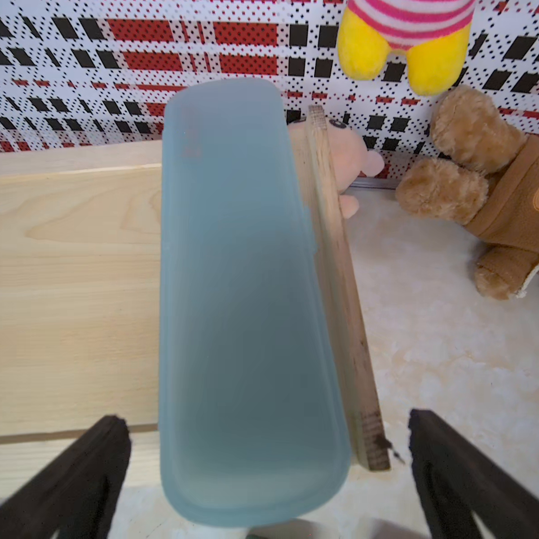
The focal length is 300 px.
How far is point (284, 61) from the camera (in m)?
0.346
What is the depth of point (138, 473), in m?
0.133
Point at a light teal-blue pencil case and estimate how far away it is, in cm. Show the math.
Position in the image: (240, 304)
Edge pixels: (160, 313), (320, 291)
Apparent size = √((320 - 160)² + (313 - 291)²) = 162 px
True size ≈ 8.0 cm
Distance from the camera = focal length · true size / apparent size = 300 · 8.0 / 162 = 14.8 cm
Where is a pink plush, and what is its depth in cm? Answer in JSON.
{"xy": [343, 154], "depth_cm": 36.7}
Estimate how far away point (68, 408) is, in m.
0.145
